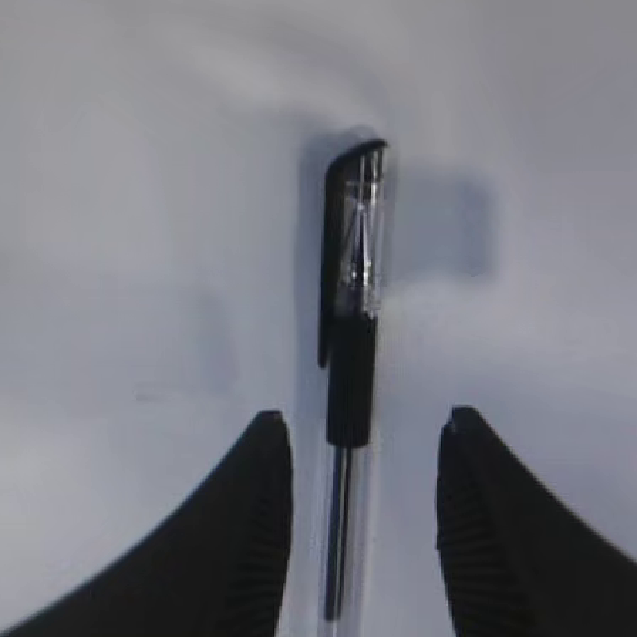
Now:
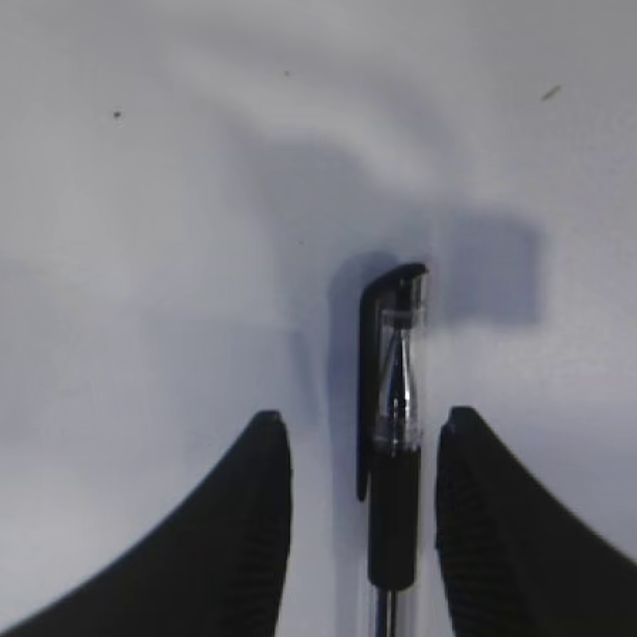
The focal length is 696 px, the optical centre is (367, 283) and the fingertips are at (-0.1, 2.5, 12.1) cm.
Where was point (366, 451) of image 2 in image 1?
[327, 320]
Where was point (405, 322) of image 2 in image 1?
[367, 192]
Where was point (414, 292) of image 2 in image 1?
[375, 166]
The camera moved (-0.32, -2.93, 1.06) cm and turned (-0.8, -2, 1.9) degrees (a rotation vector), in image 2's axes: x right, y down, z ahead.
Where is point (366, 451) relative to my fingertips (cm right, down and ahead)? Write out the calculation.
Same point in image 1: (327, 320)
Lens distortion: small
Without the rotation = (327, 320) rotated by (0.8, 2, -1.9) degrees = (352, 311)
Disparity in y = 311 − 451 = -140 px
Pixels from centre = 311 − 283 = 28 px
Depth = (focal length × move down − pixels from centre × move ahead) / disparity = (696 × (-2.93) − 28 × 1.06) / (-140) = (-2039.28 − 29.68) / (-140) = -2068.96 / (-140) = 14.8 cm
Right of the camera = (x − centre x) × depth / focal length = (366 − 367) × 14.8 / 696 = 0.0 cm
Down from the camera = (y − centre y) × depth / focal length = (451 − 283) × 14.8 / 696 = 3.6 cm
From the fingertips = (right, down, depth) − fingertips = (0.0, 3.6, 14.8) − (-0.1, 2.5, 12.1) = (0.1, 1.1, 2.7) cm
If I closed now, would that point be between the fingertips? no
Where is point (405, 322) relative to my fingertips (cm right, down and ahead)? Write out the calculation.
Same point in image 1: (367, 192)
Lens distortion: small
Without the rotation = (367, 192) rotated by (0.8, 2, -1.9) degrees = (388, 182)
Disparity in y = 182 − 322 = -140 px
Pixels from centre = 182 − 283 = -101 px
Depth = (focal length × move down − pixels from centre × move ahead) / disparity = (696 × (-2.93) − (-101) × 1.06) / (-140) = (-2039.28 − (-107.06)) / (-140) = -1932.22 / (-140) = 13.8 cm
Right of the camera = (x − centre x) × depth / focal length = (405 − 367) × 13.8 / 696 = 0.8 cm
Down from the camera = (y − centre y) × depth / focal length = (322 − 283) × 13.8 / 696 = 0.8 cm
From the fingertips = (right, down, depth) − fingertips = (0.8, 0.8, 13.8) − (-0.1, 2.5, 12.1) = (0.9, -1.7, 1.7) cm
If I closed now, would that point be between the fingertips? no
